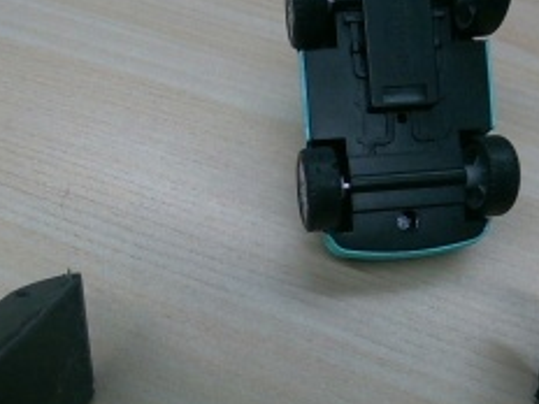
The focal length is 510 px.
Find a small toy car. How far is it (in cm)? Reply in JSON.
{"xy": [407, 177], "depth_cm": 10.0}
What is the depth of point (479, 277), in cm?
11.0
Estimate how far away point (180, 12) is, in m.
0.15
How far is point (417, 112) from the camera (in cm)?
10.1
